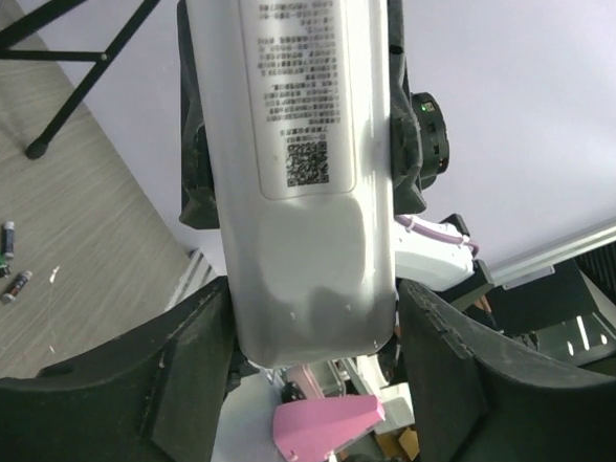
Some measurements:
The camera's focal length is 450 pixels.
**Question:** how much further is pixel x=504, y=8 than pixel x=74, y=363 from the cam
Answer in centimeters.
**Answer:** 61.0

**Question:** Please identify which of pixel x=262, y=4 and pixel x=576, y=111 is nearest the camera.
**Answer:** pixel x=262, y=4

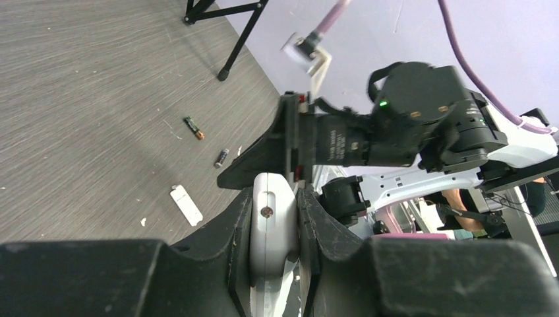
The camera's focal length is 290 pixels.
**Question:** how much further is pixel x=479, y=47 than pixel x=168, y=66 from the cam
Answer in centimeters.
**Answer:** 13.9

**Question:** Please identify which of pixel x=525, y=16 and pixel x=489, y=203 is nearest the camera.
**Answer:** pixel x=525, y=16

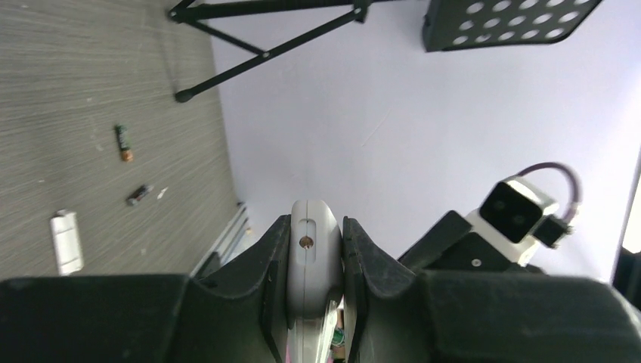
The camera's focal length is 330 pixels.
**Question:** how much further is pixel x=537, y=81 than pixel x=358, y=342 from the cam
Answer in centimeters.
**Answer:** 61.2

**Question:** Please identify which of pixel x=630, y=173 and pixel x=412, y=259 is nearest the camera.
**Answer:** pixel x=412, y=259

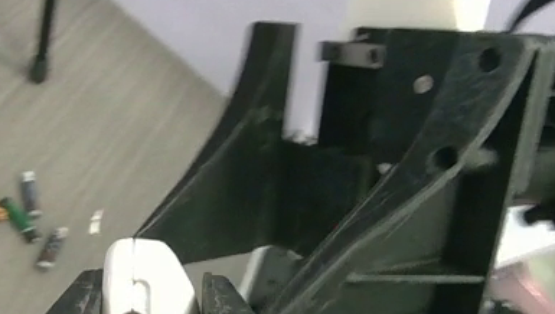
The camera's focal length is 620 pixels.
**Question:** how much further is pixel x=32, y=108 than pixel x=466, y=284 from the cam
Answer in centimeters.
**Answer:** 34.6

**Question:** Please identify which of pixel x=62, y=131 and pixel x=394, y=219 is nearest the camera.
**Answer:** pixel x=394, y=219

